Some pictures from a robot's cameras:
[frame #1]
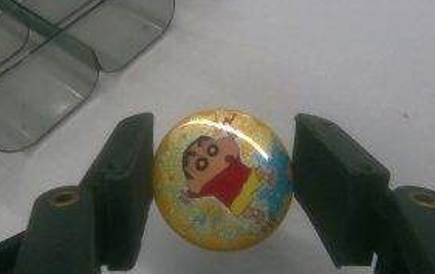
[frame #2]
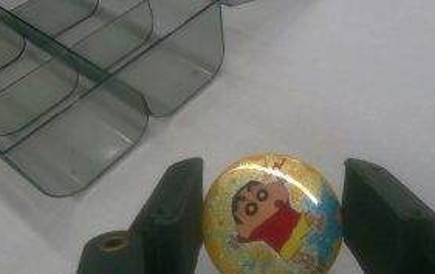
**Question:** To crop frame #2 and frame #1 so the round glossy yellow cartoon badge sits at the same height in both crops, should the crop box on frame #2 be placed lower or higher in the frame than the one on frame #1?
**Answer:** Lower

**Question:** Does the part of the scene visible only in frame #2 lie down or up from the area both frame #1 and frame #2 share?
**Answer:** Up

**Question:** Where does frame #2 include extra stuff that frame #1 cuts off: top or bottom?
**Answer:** Top

